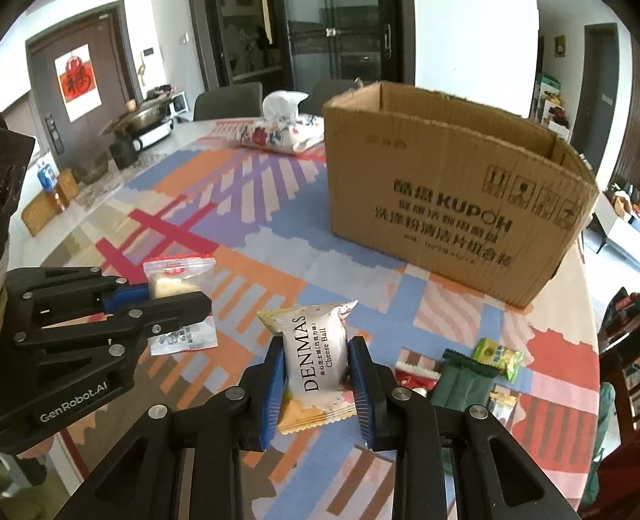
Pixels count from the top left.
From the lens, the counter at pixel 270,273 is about 0.26 metres away.
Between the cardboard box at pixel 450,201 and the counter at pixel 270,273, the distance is 0.18 metres.
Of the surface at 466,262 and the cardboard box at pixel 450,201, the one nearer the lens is the cardboard box at pixel 450,201.
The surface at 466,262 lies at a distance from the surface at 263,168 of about 0.36 metres.
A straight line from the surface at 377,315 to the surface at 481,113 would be 0.25 metres long.
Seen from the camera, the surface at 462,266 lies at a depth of 0.22 metres.
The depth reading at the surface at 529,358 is 0.17 metres.
